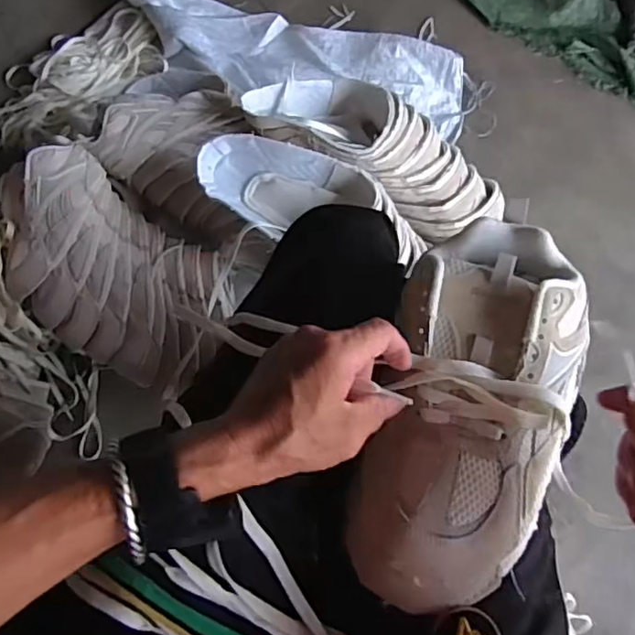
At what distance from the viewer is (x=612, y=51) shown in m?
1.340

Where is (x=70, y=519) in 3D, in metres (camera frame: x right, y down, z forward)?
(-0.116, 0.094, 0.276)

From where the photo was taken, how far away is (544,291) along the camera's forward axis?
0.401m

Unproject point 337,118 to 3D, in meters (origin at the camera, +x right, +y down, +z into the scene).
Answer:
(0.031, -0.337, 0.978)

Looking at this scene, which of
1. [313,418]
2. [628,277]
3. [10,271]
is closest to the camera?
[313,418]

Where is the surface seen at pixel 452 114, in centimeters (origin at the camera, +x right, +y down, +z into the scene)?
(27.9, -42.7, 123.4)

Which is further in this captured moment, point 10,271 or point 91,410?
point 91,410

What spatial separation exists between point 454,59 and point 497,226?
908 mm

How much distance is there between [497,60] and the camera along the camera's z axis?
4.238ft

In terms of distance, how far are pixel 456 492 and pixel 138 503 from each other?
0.622 ft

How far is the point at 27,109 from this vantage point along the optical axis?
3.890 feet

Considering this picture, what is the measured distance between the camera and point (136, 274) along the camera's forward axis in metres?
0.880

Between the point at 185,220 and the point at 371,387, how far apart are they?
2.339 ft

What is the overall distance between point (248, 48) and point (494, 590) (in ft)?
3.904

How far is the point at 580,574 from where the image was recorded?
0.962 m

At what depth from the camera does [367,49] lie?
4.045 feet

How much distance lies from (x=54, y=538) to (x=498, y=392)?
268mm

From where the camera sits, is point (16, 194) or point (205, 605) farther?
point (16, 194)

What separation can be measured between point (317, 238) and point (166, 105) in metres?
0.574

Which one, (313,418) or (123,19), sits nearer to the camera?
(313,418)

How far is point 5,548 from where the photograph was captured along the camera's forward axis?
26.2cm

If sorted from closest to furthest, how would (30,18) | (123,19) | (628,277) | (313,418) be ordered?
(313,418) → (628,277) → (123,19) → (30,18)

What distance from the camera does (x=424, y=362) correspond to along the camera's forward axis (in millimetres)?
398
